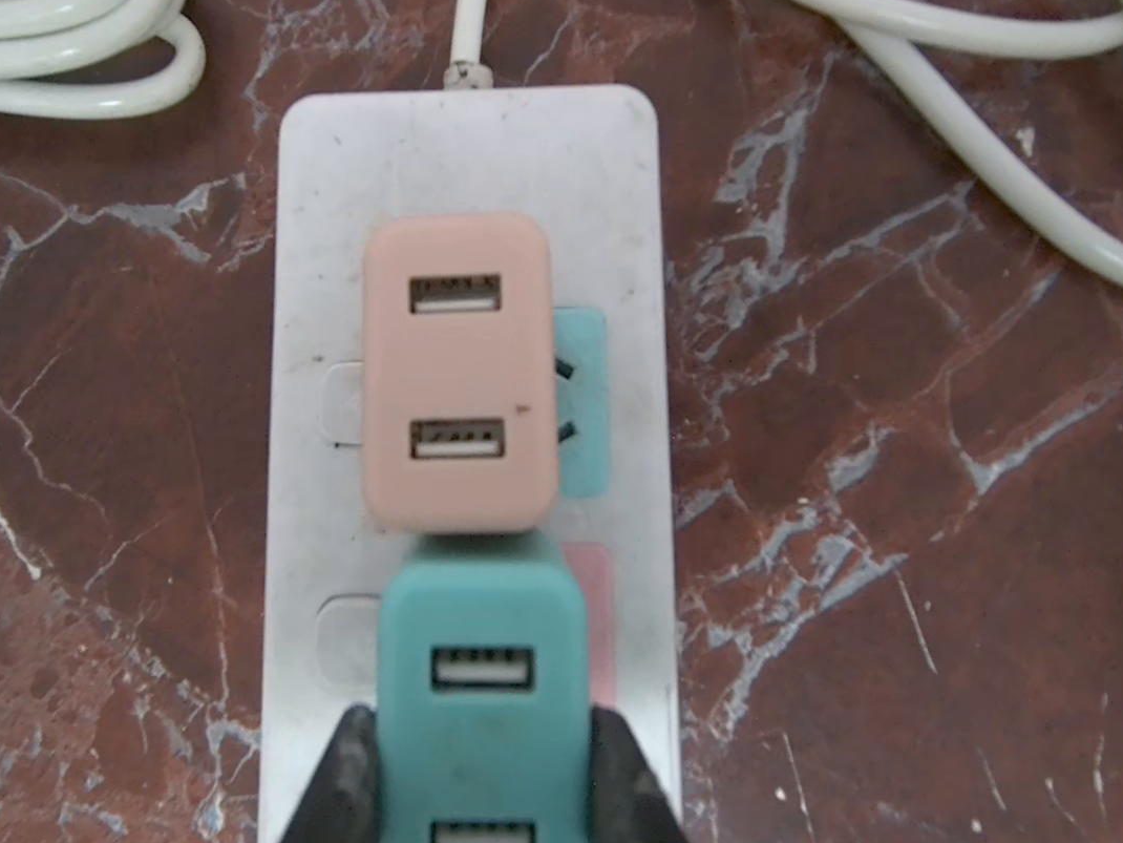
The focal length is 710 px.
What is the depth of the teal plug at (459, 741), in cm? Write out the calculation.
Physical size ~ 2.4 cm
Endpoints: (379, 742), (589, 741)
Size in pixels = sqrt((589 - 379)**2 + (742 - 741)**2) = 210 px
Depth = focal length * physical size / size in pixels = 710 * 2.4 / 210 = 8.1 cm
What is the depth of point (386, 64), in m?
0.180
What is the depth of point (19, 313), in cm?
17.9
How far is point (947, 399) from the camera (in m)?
0.162
